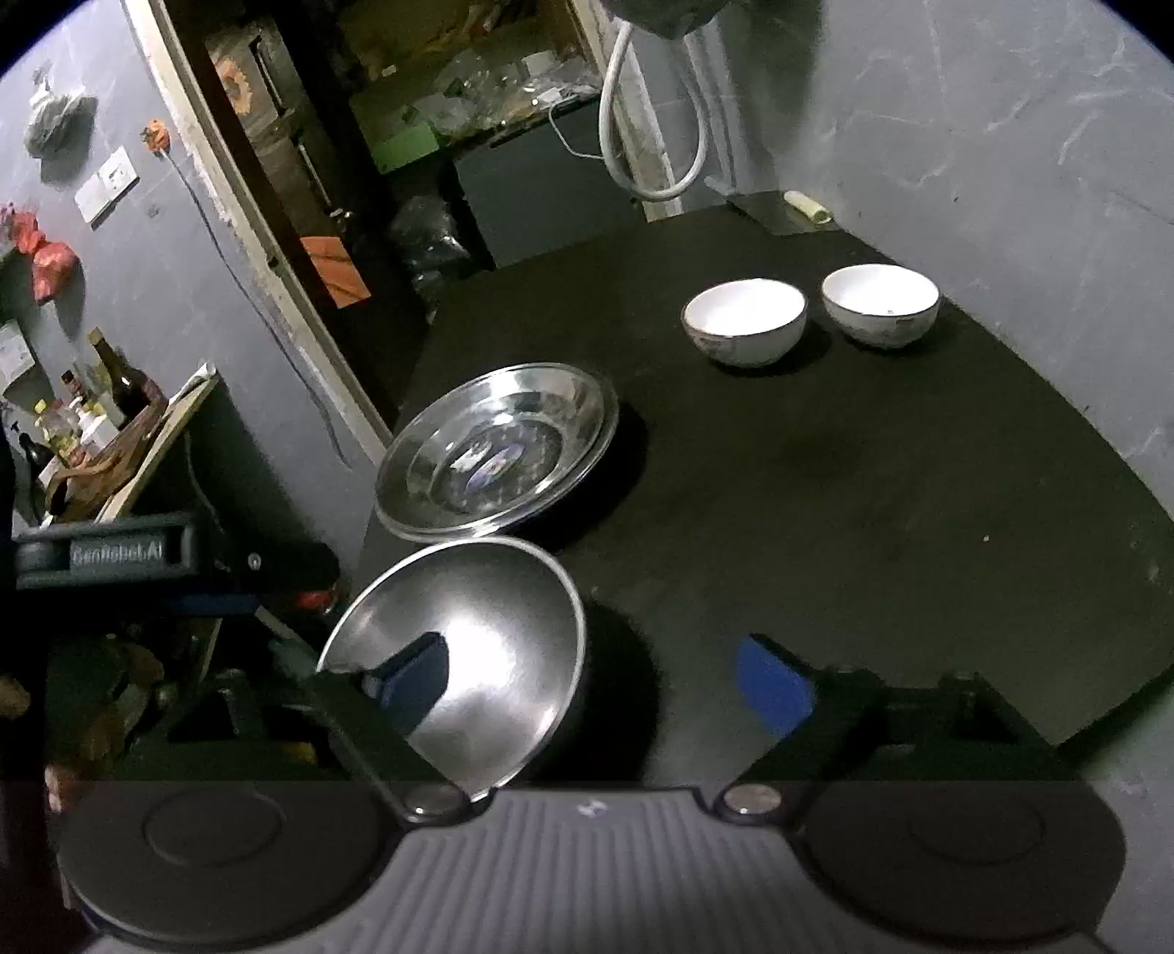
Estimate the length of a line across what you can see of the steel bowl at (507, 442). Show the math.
Physical size ≈ 16.4 cm
Opposite edges: (376, 508), (615, 393)
Apparent size = sqrt((615 - 376)^2 + (508 - 393)^2) = 265 px
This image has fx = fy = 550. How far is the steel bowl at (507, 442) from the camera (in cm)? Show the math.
Distance = focal length * physical size / apparent size = 550 * 16.4 / 265 = 34.0 cm
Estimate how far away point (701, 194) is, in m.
0.809
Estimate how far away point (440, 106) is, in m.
1.519
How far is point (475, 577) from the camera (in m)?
0.249
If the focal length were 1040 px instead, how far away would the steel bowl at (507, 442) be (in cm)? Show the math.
Distance = focal length * physical size / apparent size = 1040 * 16.4 / 265 = 64.4 cm
